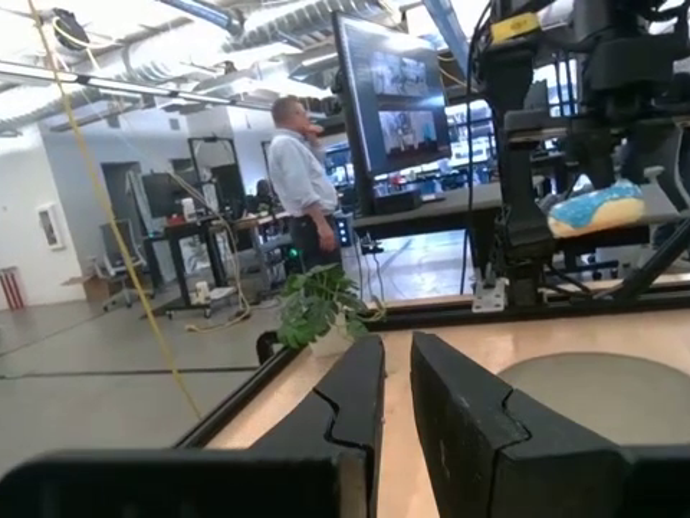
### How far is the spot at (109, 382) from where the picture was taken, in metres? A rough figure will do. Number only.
3.00

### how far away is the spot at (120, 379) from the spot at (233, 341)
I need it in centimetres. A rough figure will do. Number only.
76

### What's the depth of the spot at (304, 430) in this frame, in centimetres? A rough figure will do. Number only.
6

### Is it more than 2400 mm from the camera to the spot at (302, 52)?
yes

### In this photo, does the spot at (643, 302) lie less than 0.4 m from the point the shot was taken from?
no

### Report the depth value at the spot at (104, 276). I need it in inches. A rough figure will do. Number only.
203

